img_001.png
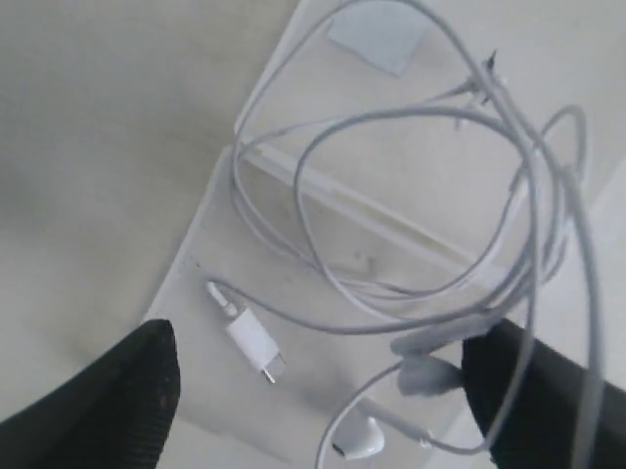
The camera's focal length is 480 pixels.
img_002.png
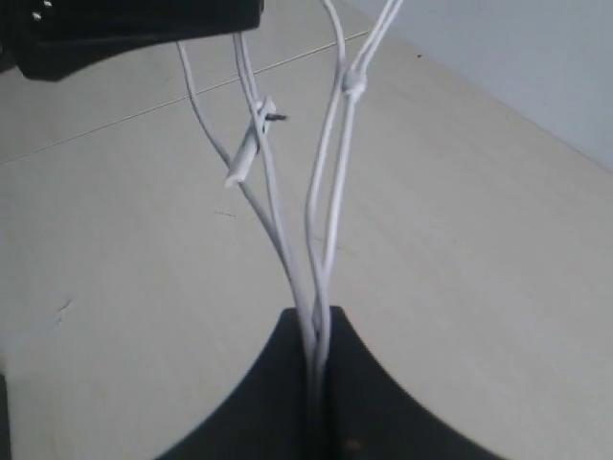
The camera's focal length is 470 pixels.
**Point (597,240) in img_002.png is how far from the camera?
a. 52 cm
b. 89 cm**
a

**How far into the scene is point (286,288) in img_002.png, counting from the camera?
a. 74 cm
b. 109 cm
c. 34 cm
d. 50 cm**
d

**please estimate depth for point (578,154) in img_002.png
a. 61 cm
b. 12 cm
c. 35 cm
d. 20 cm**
a

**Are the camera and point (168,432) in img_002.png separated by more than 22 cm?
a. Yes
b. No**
a

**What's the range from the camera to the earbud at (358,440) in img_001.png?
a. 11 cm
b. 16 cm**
b

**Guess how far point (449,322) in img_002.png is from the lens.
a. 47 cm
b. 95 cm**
a

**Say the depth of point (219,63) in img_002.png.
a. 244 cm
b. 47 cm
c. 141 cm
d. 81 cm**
d

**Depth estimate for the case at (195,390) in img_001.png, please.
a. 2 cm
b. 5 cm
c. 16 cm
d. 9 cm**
c

